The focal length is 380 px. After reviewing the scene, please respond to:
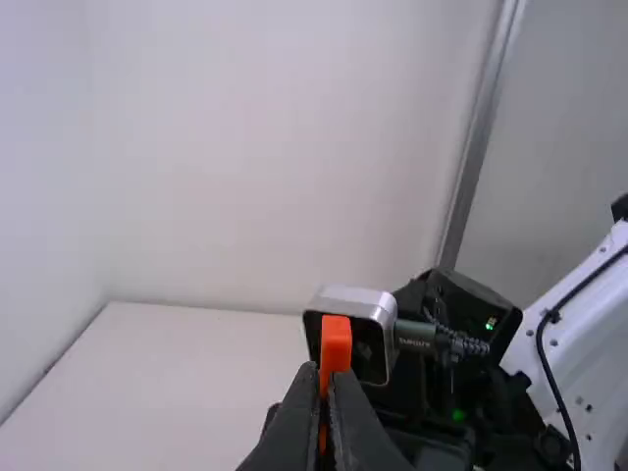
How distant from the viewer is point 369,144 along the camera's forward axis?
0.833 meters

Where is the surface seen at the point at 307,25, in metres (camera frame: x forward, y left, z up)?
(0.738, 0.029, 0.416)

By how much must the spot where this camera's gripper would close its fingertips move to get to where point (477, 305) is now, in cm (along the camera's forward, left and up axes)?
(15.7, -10.2, -0.9)

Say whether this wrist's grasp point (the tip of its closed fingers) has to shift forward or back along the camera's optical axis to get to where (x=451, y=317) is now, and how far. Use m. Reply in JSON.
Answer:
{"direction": "forward", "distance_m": 0.162}

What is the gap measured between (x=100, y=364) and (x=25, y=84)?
489mm

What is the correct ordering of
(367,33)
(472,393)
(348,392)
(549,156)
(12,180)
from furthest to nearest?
1. (549,156)
2. (367,33)
3. (12,180)
4. (472,393)
5. (348,392)

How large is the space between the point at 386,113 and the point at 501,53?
0.821 feet

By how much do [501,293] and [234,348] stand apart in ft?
2.228

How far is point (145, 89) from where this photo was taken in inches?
29.79

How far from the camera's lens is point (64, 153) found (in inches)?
27.05

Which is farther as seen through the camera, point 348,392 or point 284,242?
point 284,242

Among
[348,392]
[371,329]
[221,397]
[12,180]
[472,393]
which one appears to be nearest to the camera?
[348,392]

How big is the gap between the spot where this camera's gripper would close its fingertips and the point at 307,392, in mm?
22

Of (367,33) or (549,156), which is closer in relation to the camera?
(367,33)

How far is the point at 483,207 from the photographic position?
888 millimetres

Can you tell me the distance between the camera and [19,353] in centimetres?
61.6

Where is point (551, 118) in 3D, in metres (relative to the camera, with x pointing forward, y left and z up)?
(0.819, -0.496, 0.261)

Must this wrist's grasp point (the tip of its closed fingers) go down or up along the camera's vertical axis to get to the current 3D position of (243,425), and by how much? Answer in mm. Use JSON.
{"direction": "down", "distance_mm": 271}

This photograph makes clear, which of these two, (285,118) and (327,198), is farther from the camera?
(327,198)

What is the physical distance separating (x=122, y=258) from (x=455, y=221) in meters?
0.774

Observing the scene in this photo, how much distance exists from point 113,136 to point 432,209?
2.340 ft

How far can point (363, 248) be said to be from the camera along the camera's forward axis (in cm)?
92.5

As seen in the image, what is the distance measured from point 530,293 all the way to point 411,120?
21.79 inches

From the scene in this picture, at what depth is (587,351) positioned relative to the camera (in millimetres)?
313

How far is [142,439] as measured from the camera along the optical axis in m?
0.575

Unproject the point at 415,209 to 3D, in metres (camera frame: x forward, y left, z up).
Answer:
(0.898, -0.218, 0.070)

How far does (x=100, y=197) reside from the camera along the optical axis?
82.7 centimetres
